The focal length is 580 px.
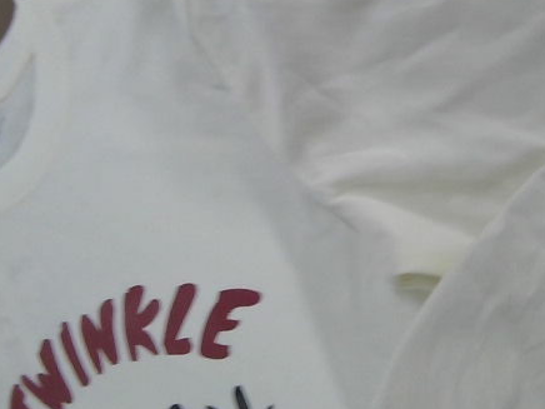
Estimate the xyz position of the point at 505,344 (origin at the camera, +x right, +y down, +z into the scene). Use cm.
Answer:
(10.1, 6.1, 24.8)

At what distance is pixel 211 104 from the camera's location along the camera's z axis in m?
0.339

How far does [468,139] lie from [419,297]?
8.2 cm

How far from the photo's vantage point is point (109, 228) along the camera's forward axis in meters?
0.381

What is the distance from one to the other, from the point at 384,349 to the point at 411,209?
0.076 m

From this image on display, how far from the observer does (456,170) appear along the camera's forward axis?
0.282 m

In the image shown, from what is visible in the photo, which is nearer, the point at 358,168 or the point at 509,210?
the point at 509,210

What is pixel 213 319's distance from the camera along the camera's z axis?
0.350m

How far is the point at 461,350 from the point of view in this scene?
0.782ft

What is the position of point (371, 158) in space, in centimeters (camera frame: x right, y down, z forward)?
(5.2, -2.4, 30.0)

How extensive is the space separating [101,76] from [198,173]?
0.304 feet

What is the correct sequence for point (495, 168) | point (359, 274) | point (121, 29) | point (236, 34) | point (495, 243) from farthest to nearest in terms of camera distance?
1. point (121, 29)
2. point (236, 34)
3. point (359, 274)
4. point (495, 168)
5. point (495, 243)

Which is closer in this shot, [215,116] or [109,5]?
[215,116]

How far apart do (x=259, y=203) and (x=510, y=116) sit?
0.141 metres

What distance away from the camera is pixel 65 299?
0.404 m

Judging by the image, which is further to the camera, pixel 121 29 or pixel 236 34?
pixel 121 29

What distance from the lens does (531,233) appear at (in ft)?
0.826

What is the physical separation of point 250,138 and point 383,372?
0.483 ft

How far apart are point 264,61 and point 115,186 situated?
13.0 cm

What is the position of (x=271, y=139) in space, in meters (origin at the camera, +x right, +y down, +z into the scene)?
(0.000, -0.036, 0.324)

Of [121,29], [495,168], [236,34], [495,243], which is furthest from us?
[121,29]

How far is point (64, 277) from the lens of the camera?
40.3 cm

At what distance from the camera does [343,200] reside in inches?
12.14
